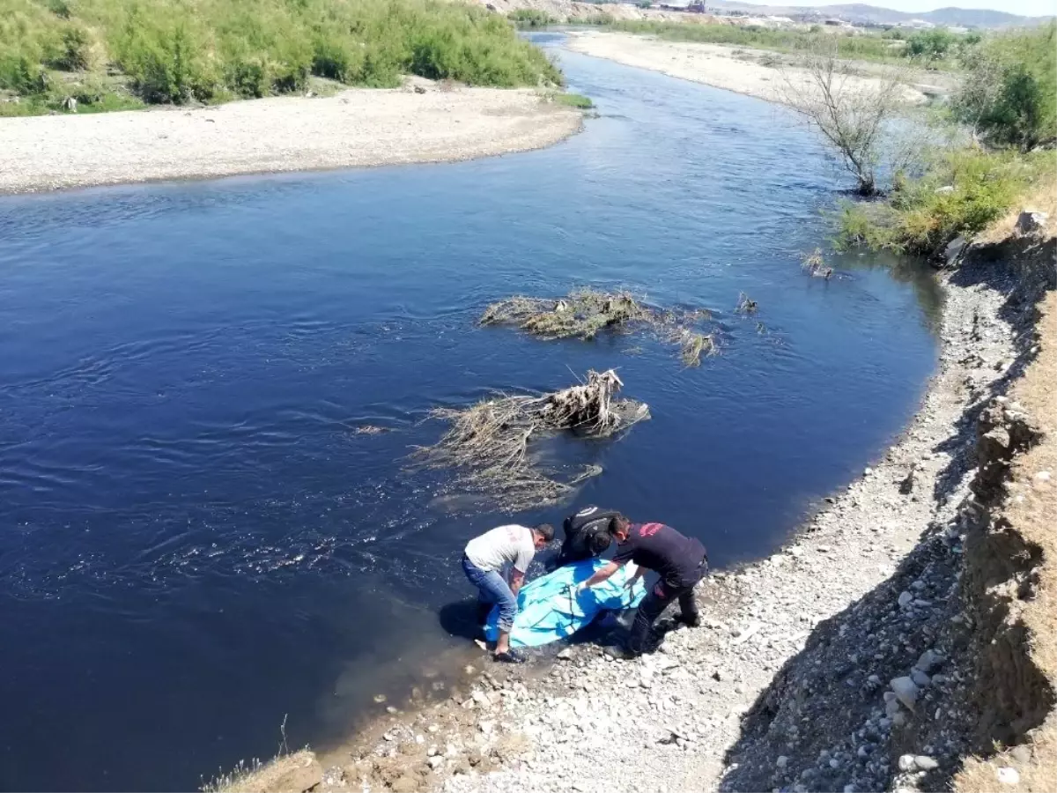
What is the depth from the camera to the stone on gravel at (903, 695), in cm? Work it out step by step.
Opposite edges: (891, 679), (914, 711)
Real size parallel to the image plane ≈ 32.9 cm
Apparent size = √((914 - 891)² + (711 - 679)²) = 39 px
Focal length ≈ 780 px
Depth = focal length × real size / apparent size = 780 × 32.9 / 39 = 658.0 cm
